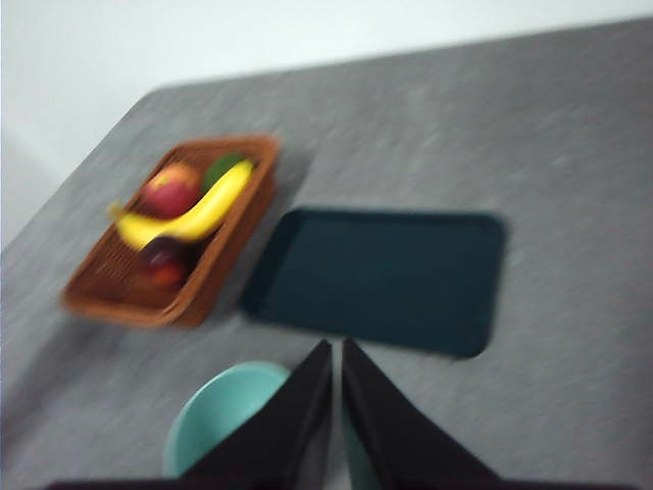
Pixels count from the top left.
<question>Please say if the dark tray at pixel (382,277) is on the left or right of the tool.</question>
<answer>Right!</answer>
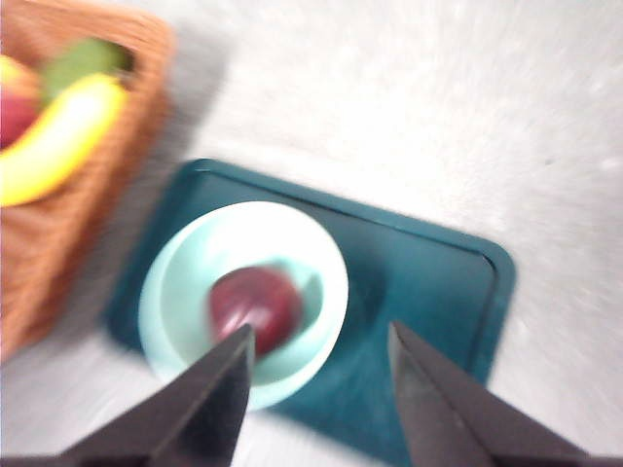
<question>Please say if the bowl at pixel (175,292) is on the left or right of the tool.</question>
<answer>Left!</answer>
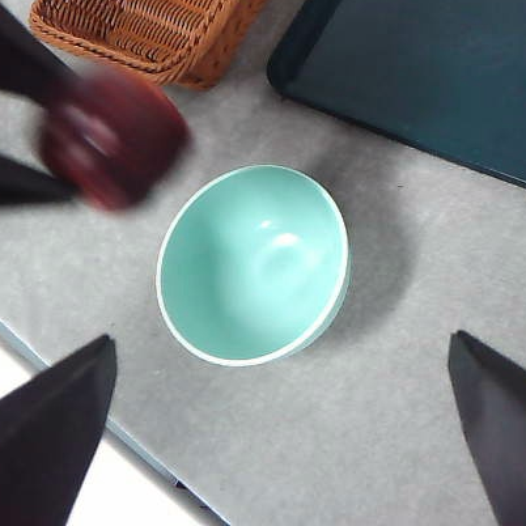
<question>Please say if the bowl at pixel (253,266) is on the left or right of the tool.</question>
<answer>Left!</answer>
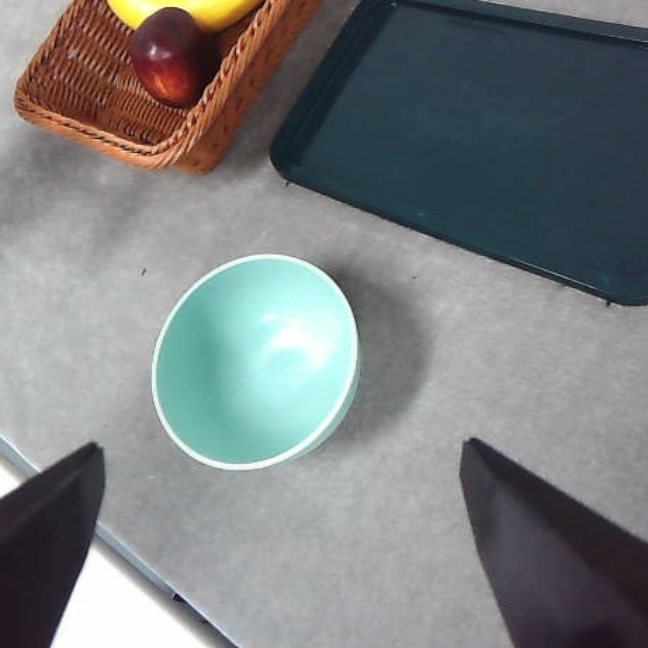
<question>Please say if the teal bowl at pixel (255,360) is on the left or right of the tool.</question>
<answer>Left!</answer>
